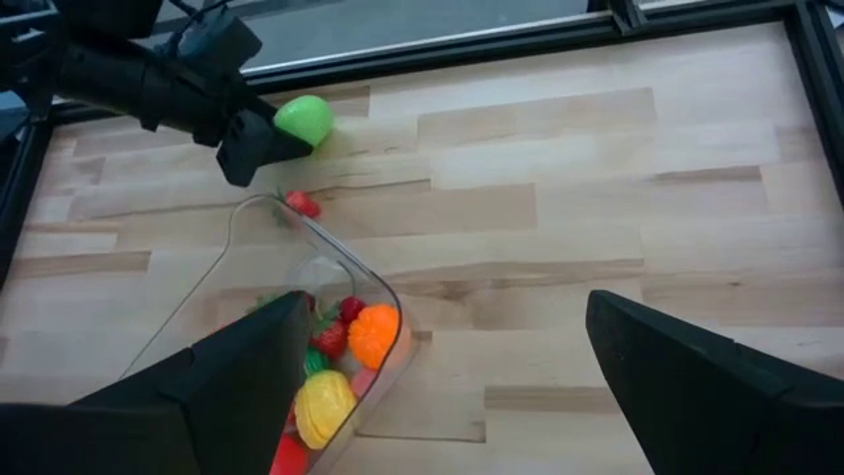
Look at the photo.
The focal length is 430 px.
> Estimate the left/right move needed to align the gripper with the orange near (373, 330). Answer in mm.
49 millimetres to the left to line up with the orange near (373, 330).
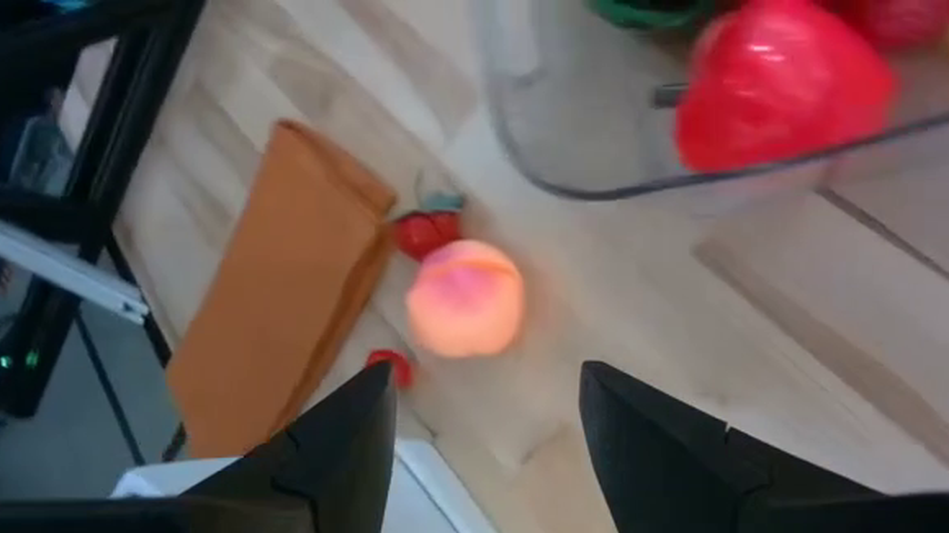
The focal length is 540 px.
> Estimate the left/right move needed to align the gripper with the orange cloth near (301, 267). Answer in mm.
102 millimetres to the left to line up with the orange cloth near (301, 267).
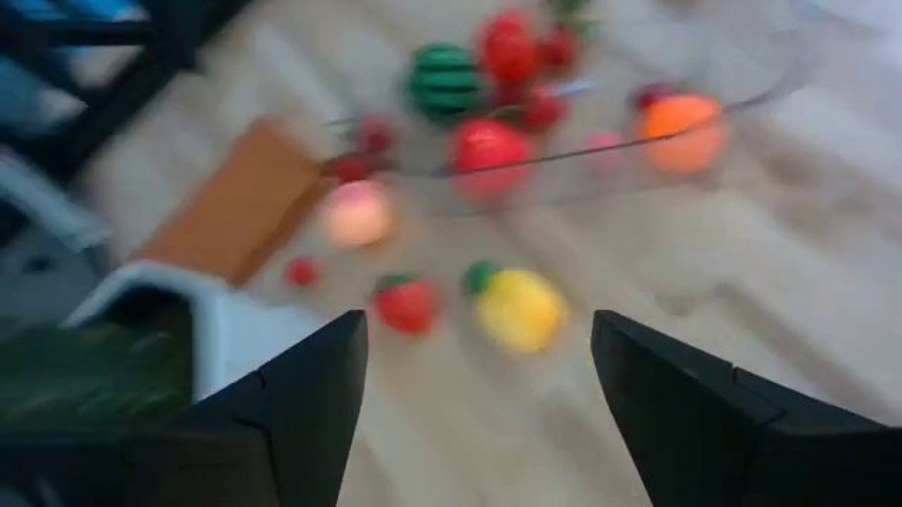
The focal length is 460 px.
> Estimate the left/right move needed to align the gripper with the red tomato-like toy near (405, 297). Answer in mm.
42 millimetres to the left to line up with the red tomato-like toy near (405, 297).
